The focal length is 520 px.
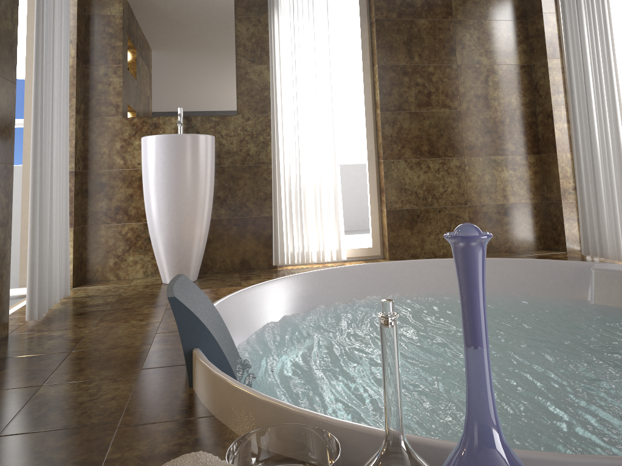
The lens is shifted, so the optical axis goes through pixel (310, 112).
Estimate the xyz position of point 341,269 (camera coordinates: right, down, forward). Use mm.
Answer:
(131, 684, 2289)

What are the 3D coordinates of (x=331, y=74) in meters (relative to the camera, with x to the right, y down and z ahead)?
(0.15, -0.27, 3.85)

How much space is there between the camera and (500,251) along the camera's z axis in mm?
3899

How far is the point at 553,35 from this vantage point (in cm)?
399

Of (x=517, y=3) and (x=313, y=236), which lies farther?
(x=517, y=3)

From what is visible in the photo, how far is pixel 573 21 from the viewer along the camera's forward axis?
3.61 m

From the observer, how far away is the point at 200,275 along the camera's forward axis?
3.44 meters

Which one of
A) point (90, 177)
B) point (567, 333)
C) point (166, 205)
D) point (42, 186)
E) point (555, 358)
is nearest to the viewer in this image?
point (555, 358)

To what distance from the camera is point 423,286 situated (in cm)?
232

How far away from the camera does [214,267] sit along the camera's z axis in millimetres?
3529

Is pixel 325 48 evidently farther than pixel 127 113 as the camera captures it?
Yes

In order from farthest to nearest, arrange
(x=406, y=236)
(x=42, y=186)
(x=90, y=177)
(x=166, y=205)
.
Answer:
(x=406, y=236)
(x=90, y=177)
(x=166, y=205)
(x=42, y=186)

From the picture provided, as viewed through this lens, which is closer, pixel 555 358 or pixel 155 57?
pixel 555 358

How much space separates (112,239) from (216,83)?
4.07 ft

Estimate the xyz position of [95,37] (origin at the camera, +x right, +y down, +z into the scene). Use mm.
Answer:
(-1479, -515, 3596)

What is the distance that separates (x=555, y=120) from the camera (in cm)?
390

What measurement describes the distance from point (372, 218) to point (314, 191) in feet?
1.71

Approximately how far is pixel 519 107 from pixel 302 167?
1.78 meters

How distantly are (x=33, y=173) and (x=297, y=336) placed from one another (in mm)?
1492

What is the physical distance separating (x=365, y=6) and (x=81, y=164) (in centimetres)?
234

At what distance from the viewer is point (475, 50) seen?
4.09 m

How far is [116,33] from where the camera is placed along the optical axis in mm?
3623

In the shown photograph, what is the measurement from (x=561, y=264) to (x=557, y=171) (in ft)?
6.00
